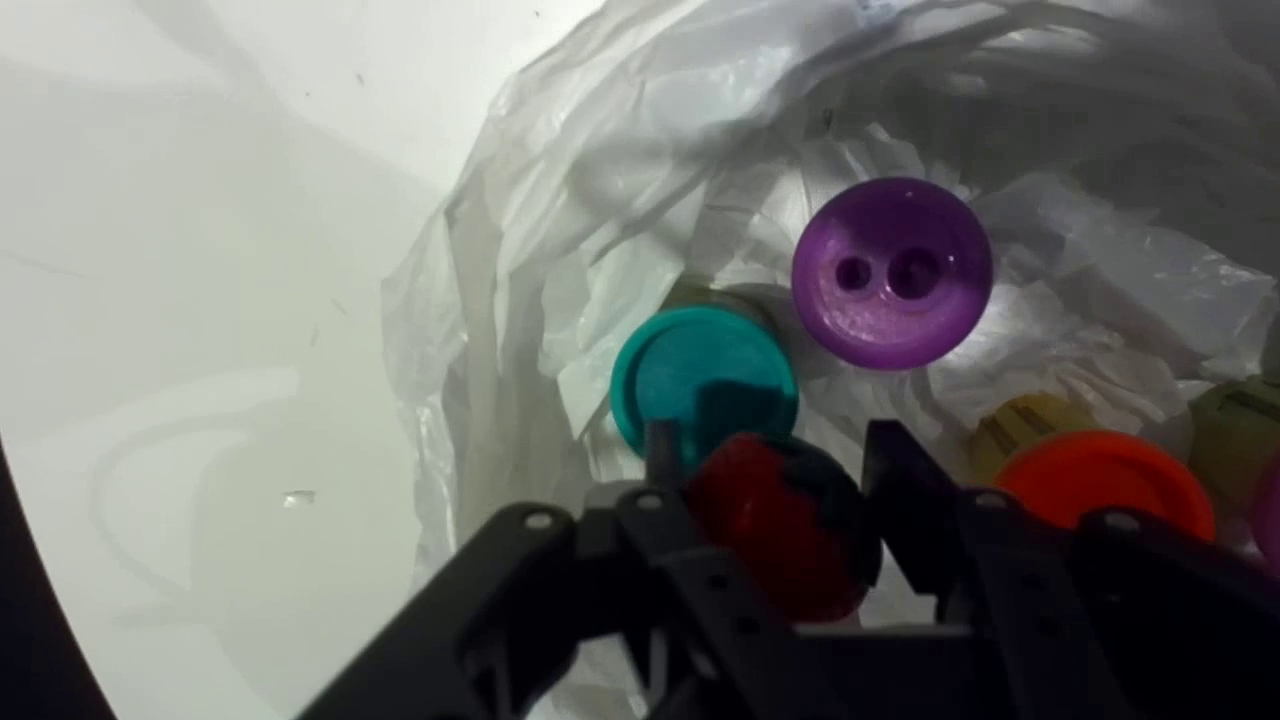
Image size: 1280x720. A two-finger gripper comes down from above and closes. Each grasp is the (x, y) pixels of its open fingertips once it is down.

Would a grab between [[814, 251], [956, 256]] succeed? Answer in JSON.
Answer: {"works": false, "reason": "too_narrow"}

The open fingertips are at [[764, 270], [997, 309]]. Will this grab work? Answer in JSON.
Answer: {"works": true}

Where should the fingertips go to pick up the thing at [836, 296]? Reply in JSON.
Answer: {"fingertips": [[765, 309], [1014, 206]]}

